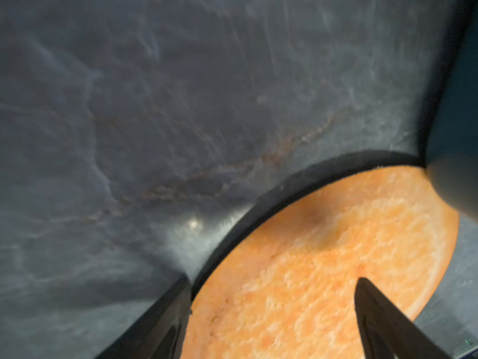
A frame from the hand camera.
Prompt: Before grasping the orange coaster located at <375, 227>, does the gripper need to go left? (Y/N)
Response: N

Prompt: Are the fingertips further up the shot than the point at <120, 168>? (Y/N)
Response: N.

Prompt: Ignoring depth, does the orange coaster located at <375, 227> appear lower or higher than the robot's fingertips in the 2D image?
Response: The orange coaster located at <375, 227> is higher in the 2D image.

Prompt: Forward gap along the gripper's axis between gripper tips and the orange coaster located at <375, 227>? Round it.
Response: Estimated 2 centimeters.

